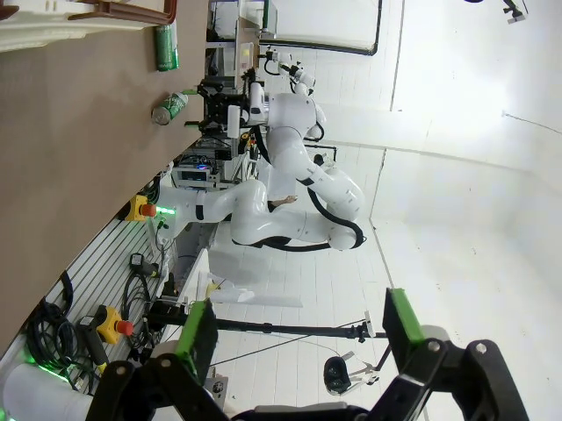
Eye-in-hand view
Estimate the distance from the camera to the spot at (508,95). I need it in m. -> 3.87
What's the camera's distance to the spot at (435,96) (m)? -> 4.05
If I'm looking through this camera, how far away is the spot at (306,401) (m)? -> 2.41
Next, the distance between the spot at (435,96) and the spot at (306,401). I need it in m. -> 4.23
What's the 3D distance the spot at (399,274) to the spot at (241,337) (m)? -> 2.17
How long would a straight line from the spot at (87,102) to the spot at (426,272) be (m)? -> 4.27
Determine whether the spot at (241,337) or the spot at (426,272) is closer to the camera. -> spot at (241,337)
